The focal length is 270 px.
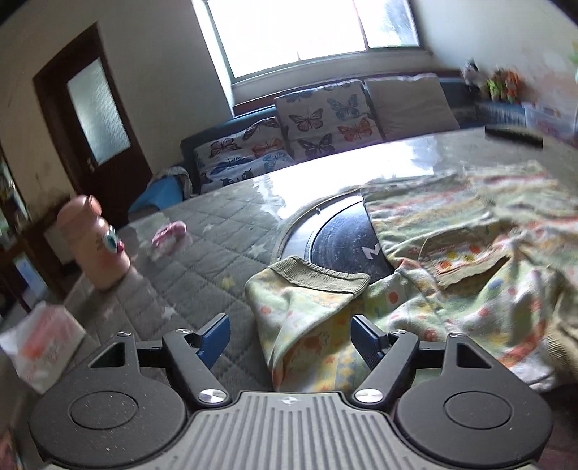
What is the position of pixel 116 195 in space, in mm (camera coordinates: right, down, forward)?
(-1672, -564, 2123)

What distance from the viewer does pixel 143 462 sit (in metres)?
0.033

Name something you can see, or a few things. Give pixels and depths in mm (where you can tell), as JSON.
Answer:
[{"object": "black round inset", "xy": [340, 238], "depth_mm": 311}, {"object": "pink eyed bottle", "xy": [95, 244], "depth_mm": 332}, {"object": "grey star-quilted table cover", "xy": [188, 260], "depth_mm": 361}, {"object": "white tissue pack", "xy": [40, 347]}]

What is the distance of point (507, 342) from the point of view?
0.140 metres

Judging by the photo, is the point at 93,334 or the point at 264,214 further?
the point at 264,214

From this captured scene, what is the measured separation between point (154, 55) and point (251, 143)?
107.4 cm

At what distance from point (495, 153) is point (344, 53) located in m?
2.418

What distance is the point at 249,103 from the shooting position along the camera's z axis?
1851 millimetres

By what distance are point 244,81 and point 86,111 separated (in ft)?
5.137

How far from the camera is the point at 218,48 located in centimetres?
188.5

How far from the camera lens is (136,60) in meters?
1.352

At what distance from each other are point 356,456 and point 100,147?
2856 mm

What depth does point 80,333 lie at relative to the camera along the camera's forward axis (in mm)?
274

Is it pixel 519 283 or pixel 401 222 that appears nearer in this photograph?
pixel 519 283

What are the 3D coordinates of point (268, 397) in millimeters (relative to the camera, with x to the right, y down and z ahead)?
(-6, 35, 59)

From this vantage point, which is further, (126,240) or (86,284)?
(126,240)

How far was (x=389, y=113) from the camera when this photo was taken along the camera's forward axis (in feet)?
5.068

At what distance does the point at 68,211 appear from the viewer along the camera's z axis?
30.0 cm
